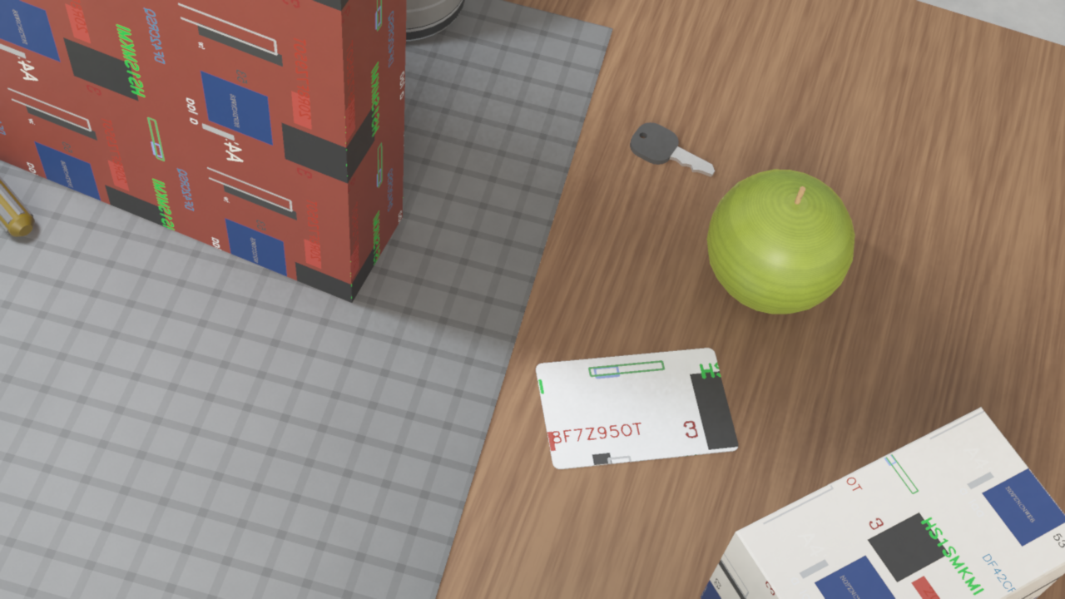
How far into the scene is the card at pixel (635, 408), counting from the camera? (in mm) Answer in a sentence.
The camera is separated from the card at pixel (635, 408) by 632mm.
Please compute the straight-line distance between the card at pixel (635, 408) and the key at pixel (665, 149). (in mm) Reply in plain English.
Straight-line distance, the card at pixel (635, 408) to the key at pixel (665, 149): 152mm.
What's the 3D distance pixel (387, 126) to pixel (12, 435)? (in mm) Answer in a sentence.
Measured in 3D, the distance from pixel (387, 126) to pixel (12, 435) is 210mm.
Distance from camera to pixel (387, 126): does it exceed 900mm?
No.
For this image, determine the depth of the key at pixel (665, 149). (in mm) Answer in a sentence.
Seen from the camera, the key at pixel (665, 149) lies at a depth of 712mm.
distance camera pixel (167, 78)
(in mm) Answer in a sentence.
The range from the camera to pixel (167, 78) is 560mm.
